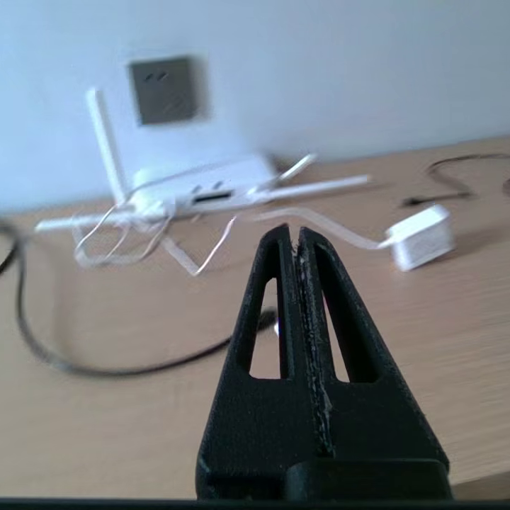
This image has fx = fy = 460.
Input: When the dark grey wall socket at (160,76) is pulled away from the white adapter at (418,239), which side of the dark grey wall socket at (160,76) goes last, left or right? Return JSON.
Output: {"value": "right"}
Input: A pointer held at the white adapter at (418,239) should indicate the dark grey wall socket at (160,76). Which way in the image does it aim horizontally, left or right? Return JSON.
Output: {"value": "left"}
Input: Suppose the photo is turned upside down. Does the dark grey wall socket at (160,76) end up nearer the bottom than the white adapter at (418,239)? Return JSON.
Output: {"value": "yes"}
